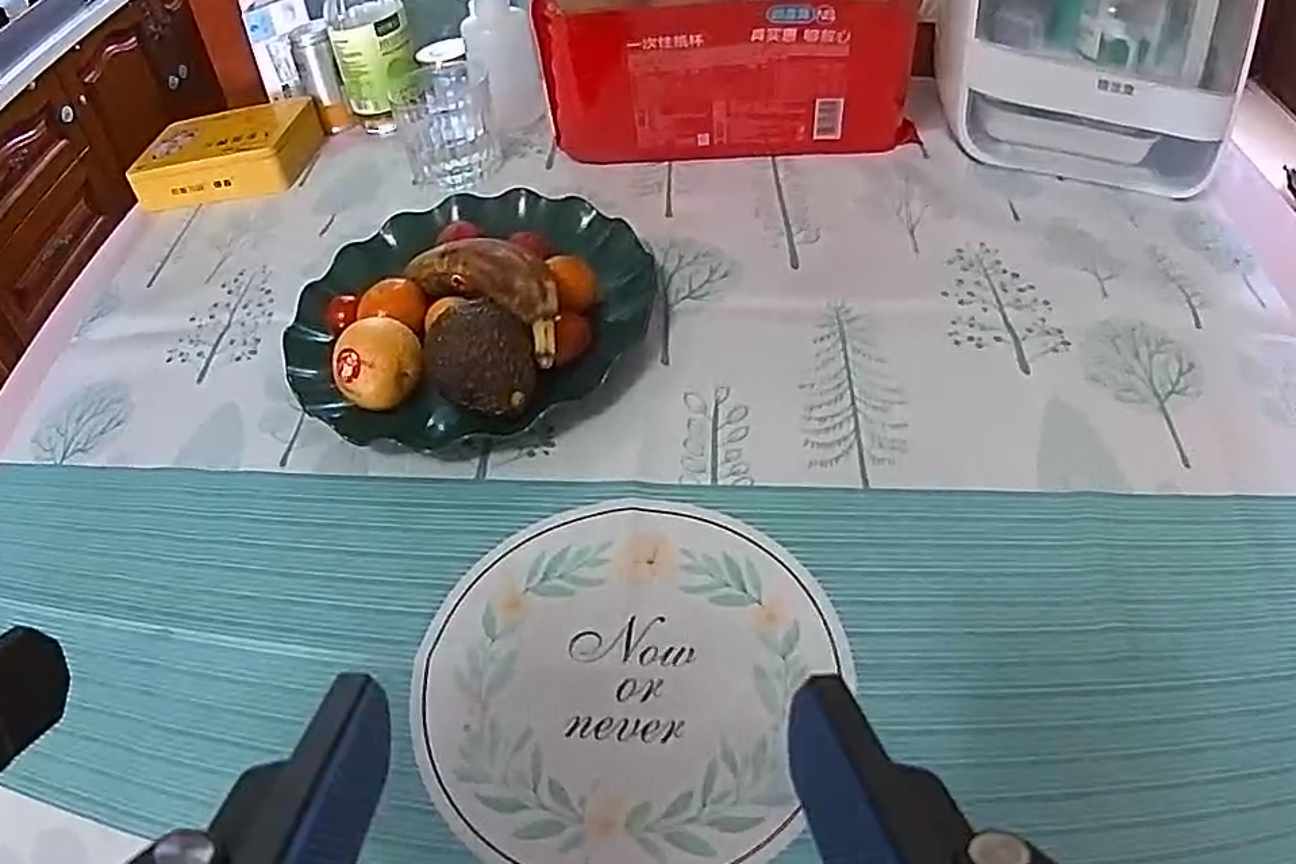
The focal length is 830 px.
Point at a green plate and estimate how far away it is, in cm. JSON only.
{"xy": [423, 425], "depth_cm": 47.1}
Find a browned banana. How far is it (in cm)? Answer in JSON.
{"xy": [499, 272], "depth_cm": 46.3}
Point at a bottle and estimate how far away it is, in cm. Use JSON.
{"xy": [364, 10], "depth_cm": 64.4}
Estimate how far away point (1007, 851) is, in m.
0.080
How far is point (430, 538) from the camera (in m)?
0.433
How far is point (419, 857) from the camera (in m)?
0.328
